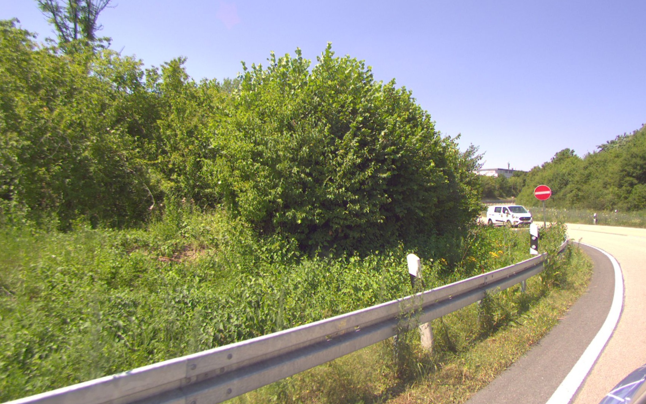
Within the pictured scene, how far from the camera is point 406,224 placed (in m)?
10.9

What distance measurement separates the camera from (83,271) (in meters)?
5.07

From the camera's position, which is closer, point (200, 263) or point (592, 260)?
point (200, 263)

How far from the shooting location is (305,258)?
714 centimetres

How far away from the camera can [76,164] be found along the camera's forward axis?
27.5ft

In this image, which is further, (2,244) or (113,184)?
(113,184)

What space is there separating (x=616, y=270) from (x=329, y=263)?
7.54 metres

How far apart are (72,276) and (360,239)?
6.13 meters

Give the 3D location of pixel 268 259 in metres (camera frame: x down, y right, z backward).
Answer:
(1.04, -1.03, -7.12)

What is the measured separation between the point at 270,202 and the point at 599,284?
272 inches

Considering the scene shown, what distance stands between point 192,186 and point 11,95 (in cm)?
493

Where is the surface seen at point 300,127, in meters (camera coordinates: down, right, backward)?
(-1.43, -0.45, -7.50)

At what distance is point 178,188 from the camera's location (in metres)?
11.4

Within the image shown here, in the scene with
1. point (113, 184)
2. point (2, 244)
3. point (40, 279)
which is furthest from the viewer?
point (113, 184)

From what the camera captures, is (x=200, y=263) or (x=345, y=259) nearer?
(x=200, y=263)

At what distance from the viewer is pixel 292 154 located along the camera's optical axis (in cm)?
760

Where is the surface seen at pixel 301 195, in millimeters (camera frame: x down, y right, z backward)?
(-126, -451, -7861)

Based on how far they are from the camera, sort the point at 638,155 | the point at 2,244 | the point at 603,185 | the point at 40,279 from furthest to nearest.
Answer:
the point at 603,185 → the point at 638,155 → the point at 2,244 → the point at 40,279

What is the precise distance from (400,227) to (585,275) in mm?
4404

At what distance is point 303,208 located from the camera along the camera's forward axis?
7.26m

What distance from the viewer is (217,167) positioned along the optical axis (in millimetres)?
8177

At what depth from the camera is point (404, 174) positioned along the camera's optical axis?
10.0 metres

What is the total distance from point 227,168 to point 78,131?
405 centimetres
